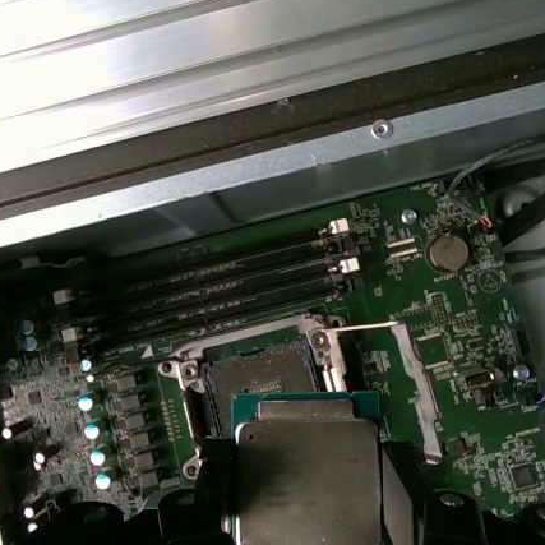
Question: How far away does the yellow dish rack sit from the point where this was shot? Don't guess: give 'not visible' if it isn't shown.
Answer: not visible

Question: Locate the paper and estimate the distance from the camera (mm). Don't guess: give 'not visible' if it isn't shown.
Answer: not visible

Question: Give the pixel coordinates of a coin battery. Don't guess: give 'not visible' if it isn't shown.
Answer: (447,249)

